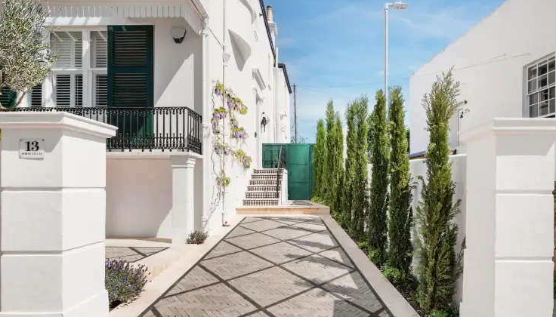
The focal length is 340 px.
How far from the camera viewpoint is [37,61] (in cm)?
543

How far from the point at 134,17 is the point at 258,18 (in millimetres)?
8340

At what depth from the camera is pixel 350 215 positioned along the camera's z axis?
8942 millimetres

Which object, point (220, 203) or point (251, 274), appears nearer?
point (251, 274)

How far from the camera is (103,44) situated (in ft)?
25.3

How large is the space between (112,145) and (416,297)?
6409 millimetres

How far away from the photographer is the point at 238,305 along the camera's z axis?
3988mm

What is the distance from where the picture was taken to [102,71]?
765 centimetres

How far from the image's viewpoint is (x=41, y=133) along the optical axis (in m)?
2.99

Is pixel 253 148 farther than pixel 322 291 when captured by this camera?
Yes

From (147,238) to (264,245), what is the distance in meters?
2.74

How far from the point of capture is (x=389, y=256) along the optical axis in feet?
17.2

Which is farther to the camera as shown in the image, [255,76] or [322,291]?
[255,76]

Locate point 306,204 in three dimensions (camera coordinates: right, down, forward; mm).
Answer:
(1065, 1750, 12736)

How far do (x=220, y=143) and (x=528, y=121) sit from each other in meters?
6.97

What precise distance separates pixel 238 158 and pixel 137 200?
12.2 feet

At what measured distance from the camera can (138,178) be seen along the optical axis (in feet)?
25.8

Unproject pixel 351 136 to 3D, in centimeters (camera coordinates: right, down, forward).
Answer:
(205, -62, 940)

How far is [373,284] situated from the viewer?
183 inches

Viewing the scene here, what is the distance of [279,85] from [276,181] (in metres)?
10.8

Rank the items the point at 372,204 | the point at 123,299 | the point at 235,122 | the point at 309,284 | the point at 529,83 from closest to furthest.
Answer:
the point at 123,299, the point at 309,284, the point at 372,204, the point at 529,83, the point at 235,122

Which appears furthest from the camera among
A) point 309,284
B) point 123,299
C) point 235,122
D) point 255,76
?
point 255,76

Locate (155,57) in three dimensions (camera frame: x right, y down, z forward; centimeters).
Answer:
(-277, -228, 758)
